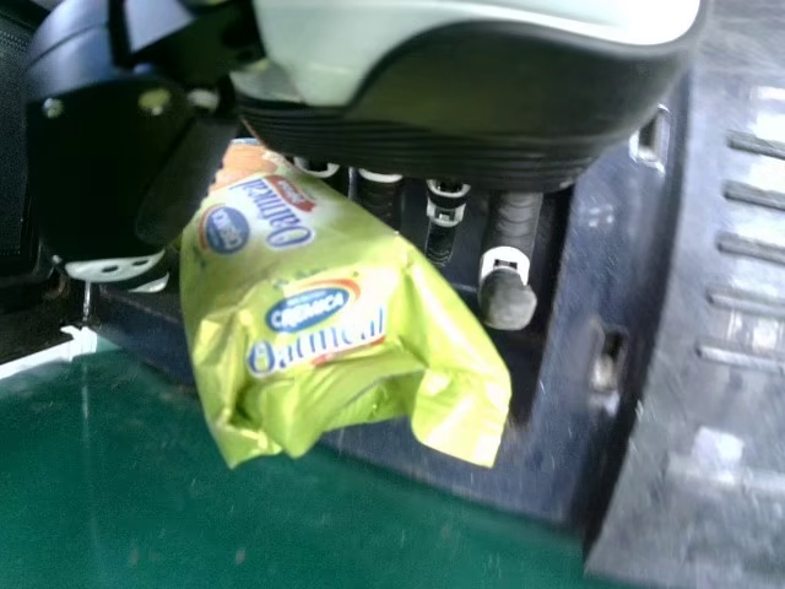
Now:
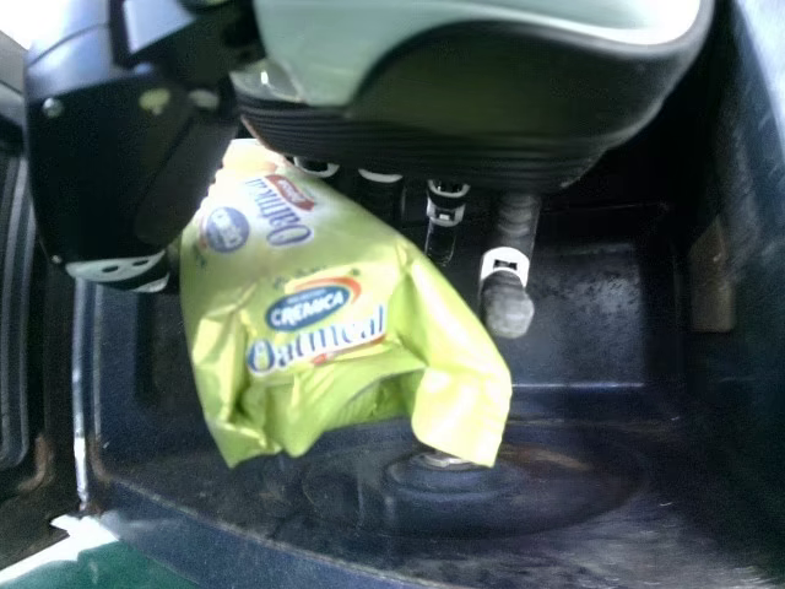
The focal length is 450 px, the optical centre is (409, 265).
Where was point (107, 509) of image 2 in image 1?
[105, 321]
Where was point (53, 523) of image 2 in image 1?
[62, 329]
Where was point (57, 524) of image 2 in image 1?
[64, 330]
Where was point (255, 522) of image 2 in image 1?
hidden
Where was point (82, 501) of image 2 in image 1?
[85, 314]
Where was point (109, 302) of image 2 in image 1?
hidden
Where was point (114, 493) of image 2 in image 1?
[110, 308]
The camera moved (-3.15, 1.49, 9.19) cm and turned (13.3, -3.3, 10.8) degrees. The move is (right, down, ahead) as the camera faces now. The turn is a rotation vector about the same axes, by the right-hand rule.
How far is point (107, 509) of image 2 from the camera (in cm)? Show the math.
In image 1: (105, 321)
Lens distortion: too large to triangulate
Estimated depth ≈ 18.4 cm
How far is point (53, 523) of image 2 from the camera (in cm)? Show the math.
In image 1: (62, 329)
Lens distortion: too large to triangulate
Estimated depth ≈ 15.9 cm
